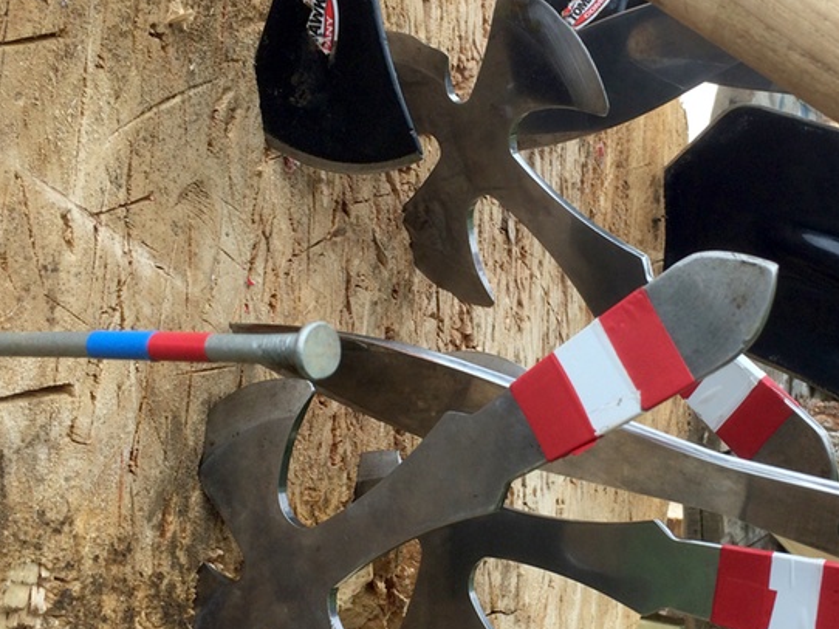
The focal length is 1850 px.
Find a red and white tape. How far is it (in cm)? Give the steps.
Location: (601, 377)
Endpoints: (531, 426), (667, 330)
Size in the image = sqrt((667 - 531)^2 + (426 - 330)^2) = 166 px
Real size: about 6.8 cm
Depth = focal length * real size / size in the image = 1850 * 6.8 / 166 = 75.8 cm
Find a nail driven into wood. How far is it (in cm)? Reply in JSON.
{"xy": [133, 346], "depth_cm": 77.0}
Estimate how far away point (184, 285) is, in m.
0.953
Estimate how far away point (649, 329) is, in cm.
75.1
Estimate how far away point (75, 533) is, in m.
0.897
